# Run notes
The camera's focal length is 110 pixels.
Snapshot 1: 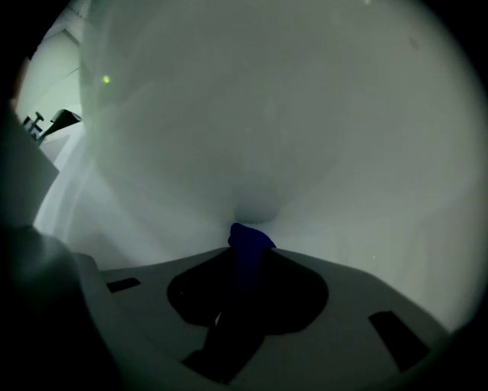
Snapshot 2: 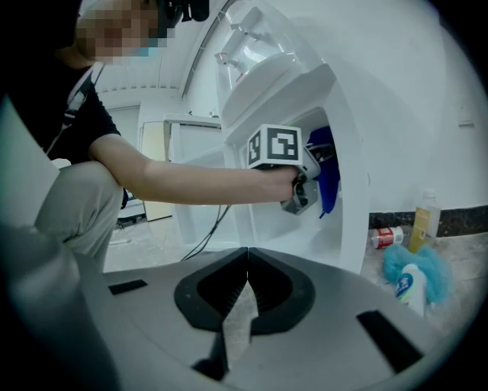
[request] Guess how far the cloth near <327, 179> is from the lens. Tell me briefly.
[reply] Roughly 8.0 inches from the viewpoint.
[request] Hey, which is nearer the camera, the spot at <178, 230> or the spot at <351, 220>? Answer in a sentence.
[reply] It looks like the spot at <351, 220> is nearer.
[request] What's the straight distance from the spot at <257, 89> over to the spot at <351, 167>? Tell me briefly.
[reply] Close to 7.6 inches.
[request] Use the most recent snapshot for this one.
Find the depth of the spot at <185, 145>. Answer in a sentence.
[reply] I'd estimate 26.3 inches.
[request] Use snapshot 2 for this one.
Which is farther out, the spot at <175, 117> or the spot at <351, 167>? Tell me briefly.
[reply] The spot at <175, 117>.
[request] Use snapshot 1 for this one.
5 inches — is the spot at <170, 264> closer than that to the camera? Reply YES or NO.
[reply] YES
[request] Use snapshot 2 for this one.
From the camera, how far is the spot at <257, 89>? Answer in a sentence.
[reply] It's about 6.3 inches away.
